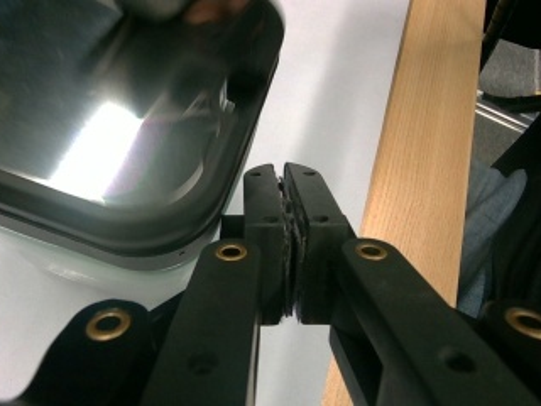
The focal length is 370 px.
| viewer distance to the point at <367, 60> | 229 millimetres. |
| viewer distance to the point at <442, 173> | 223 millimetres. |
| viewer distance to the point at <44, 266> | 137 millimetres. |
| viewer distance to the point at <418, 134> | 230 millimetres. |
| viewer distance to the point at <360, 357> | 70 millimetres. |
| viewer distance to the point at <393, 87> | 237 millimetres. |
